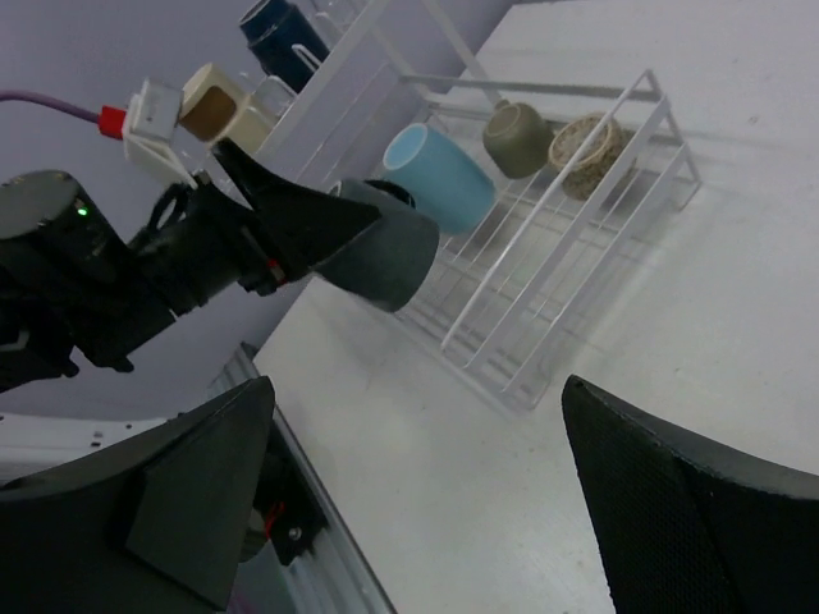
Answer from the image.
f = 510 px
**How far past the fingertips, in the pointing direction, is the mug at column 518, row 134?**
36.3 cm

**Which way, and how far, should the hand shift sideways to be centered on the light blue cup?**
right: 3.5 cm

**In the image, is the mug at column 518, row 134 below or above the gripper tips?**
above

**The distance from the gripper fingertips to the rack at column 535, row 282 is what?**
24.7 cm

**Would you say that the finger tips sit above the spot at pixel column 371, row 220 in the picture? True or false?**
false

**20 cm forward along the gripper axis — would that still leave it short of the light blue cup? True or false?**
true

